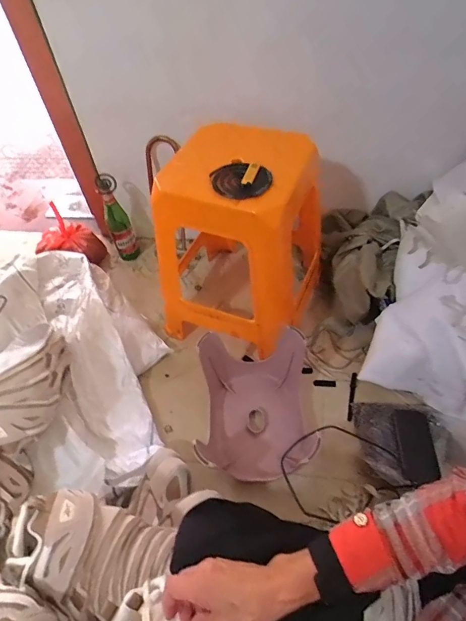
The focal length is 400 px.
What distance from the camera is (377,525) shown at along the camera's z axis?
1.262 ft

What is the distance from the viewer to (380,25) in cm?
73.3

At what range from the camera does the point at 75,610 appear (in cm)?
56.3

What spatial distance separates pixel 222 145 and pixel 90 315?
0.561 metres

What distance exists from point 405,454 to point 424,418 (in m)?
0.114

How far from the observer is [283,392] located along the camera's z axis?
104.8 cm

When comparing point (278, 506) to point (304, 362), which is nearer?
point (278, 506)

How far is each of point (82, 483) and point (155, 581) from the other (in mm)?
462

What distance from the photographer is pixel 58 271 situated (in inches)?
48.01

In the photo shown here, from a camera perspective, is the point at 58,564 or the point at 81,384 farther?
the point at 81,384

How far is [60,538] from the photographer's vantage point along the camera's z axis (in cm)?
56.4

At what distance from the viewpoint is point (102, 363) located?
1043 millimetres

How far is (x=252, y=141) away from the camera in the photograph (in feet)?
2.874

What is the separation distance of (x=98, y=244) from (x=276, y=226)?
2.718ft

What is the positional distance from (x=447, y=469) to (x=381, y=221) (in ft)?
2.235

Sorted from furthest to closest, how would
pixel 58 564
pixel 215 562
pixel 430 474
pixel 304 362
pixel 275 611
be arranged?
pixel 304 362
pixel 430 474
pixel 58 564
pixel 215 562
pixel 275 611

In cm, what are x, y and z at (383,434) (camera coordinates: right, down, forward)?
(34.3, 28.2, 91.0)

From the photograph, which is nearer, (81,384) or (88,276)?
(81,384)

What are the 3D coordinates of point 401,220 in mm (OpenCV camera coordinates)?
(485, -261, 1152)

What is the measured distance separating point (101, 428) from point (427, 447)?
76.6cm

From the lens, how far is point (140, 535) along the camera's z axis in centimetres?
64.2

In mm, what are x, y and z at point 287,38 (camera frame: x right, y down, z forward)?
(132, -661, 970)

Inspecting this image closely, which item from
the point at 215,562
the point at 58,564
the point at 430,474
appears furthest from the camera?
the point at 430,474
